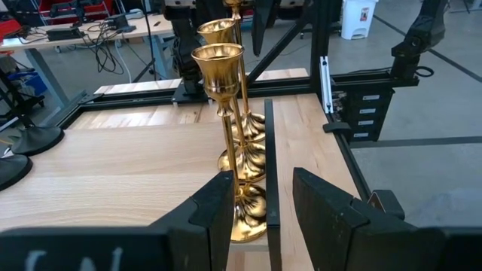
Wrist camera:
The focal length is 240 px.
How far does the hand have to reach forward to get level with the brass stem at 227,120, in m? Round it. Reply in plain English. About 0.07m, forward only.
Determine how far the end effector tips are from the brass-gold candle stick holder at 216,56. Report lengths in m. Round it. Reply in plain English. 0.09m in a straight line.
Determine whether the black holder at 16,164 is within 0.7m of the end-effector fingertips. Answer yes or no. Yes.
